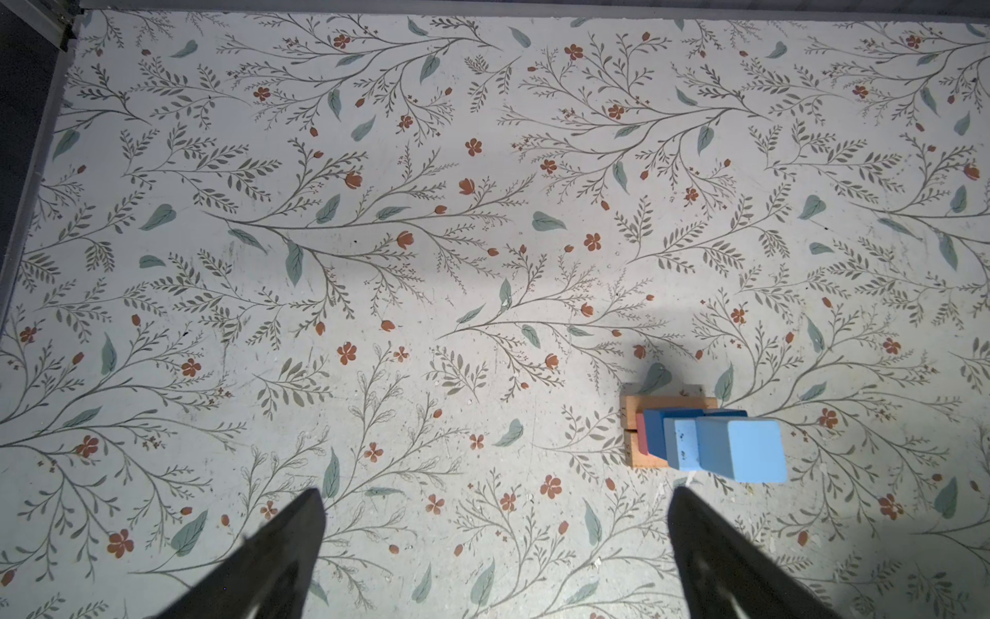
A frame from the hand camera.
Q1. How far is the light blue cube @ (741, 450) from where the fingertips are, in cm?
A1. My estimate: 16.7 cm.

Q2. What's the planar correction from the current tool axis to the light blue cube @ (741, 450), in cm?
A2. It's 13.6 cm right and 6.2 cm down in the gripper's frame.

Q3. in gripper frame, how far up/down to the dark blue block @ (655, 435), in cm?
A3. Move 9.7 cm down.

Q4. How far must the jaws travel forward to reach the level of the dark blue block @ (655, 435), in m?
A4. 0.121 m along the approach axis.

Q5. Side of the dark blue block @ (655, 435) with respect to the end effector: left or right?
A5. Confirmed: right.

